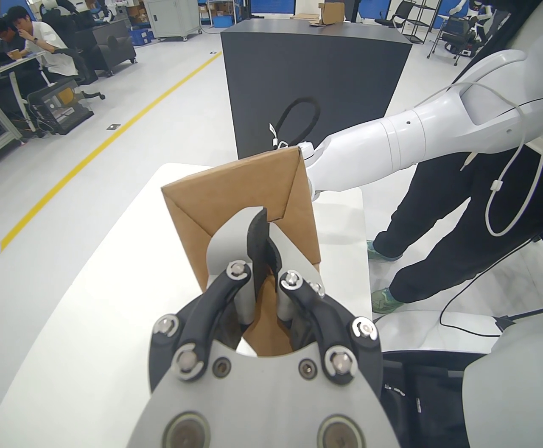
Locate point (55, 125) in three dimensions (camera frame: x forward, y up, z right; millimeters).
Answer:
(1942, 1054, -2183)

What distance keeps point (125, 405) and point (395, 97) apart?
11.101ft

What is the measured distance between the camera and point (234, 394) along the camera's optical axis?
57mm

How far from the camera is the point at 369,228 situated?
1.293 metres

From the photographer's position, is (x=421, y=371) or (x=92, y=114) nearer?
(x=421, y=371)

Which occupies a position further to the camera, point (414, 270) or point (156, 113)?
point (156, 113)

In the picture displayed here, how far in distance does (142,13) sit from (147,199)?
770.5cm

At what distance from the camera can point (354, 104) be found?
84.9 centimetres

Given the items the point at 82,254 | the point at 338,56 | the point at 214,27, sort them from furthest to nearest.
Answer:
the point at 214,27 > the point at 82,254 > the point at 338,56

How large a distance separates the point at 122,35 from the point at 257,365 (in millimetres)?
4970

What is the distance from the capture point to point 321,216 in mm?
487

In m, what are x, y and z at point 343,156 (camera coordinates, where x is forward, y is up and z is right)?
(0.305, 0.106, 0.120)

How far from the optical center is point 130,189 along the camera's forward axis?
1510 mm

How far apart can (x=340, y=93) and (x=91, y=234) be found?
1.627m

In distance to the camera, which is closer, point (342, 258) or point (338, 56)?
point (342, 258)

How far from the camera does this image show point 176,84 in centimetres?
271.6

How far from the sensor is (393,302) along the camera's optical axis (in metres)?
0.934

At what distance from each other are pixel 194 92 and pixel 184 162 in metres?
1.479

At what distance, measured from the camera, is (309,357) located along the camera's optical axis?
0.211 feet

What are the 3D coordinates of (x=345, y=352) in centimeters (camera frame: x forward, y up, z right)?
(6.2, -4.0, 2.5)

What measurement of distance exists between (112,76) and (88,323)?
4.330m

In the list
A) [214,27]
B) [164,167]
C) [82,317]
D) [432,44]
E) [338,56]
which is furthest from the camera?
[214,27]

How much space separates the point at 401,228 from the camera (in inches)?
33.39
